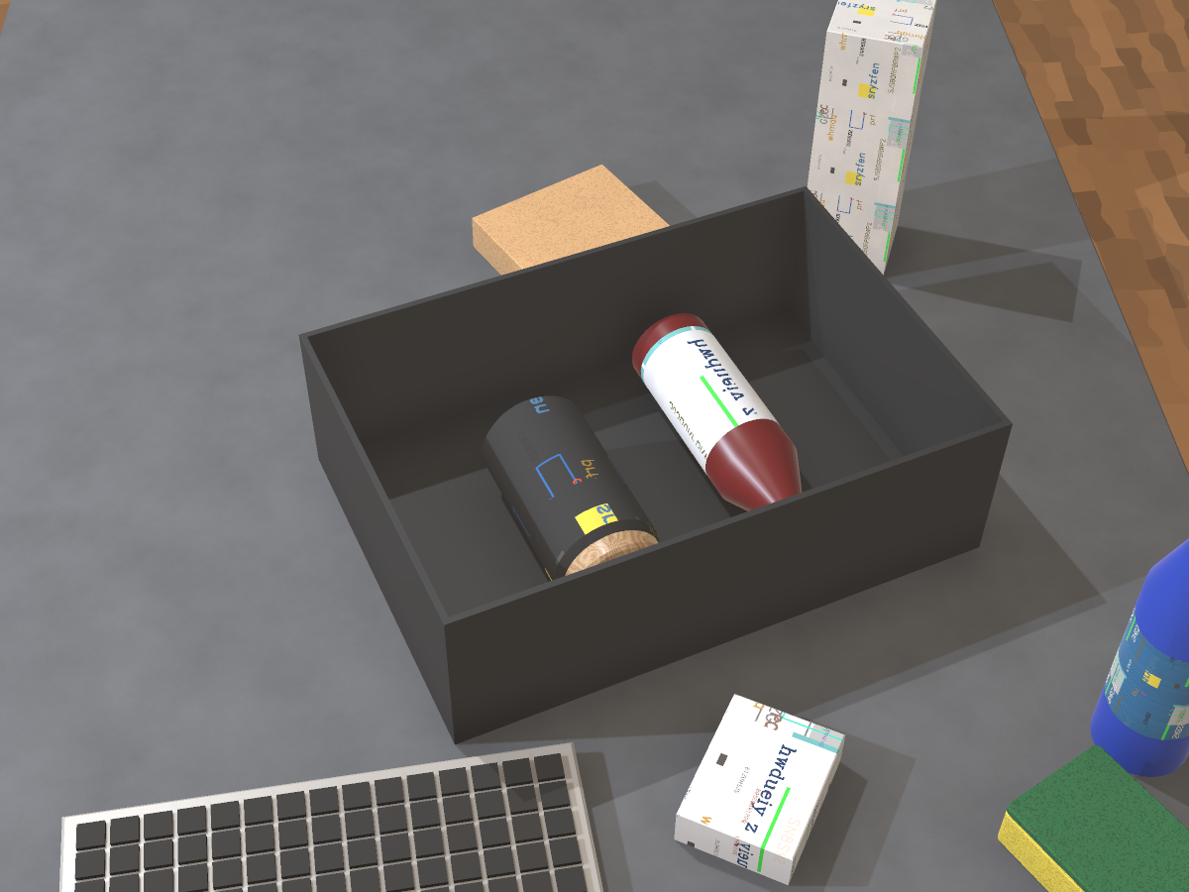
Input: Q: distance between the jar @ x=564, y=487 and the bottle @ x=716, y=412? Roughly is fine. Say it as you would aloud.
Output: one hundred thirty-one millimetres
Input: Q: distance between pixel x=833, y=494 and the box @ x=759, y=788? Roughly is fine. Say it as you would aloud.
Output: one hundred eighty-two millimetres
Input: Q: distance between pixel x=431, y=220 and pixel x=433, y=714? Roughly is fine. Say it as you would aloud.
Output: four hundred seventy-nine millimetres
Input: Q: distance between pixel x=554, y=860 and pixel x=33, y=715? Roughly is fine. Say it as you would aloud.
Output: three hundred forty-one millimetres
Input: Q: distance between pixel x=611, y=437 and pixel x=655, y=440? Roughly is fine. Say it as you would aloud.
Output: thirty-one millimetres
